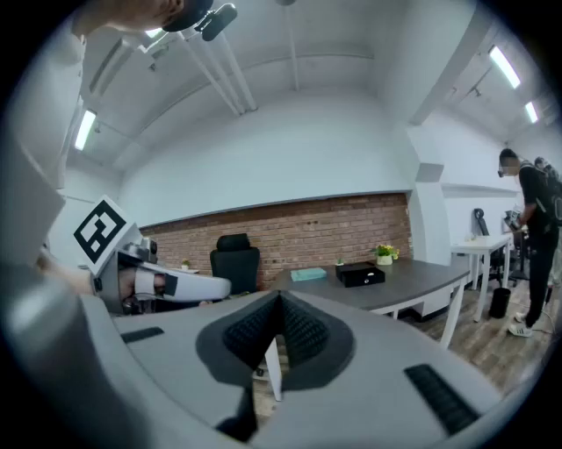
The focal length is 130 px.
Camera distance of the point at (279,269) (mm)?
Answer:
1303
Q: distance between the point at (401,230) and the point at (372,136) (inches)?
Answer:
43.1
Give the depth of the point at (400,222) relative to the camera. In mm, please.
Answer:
1162
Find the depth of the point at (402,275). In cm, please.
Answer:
62.6
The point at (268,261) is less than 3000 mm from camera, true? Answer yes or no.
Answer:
Yes
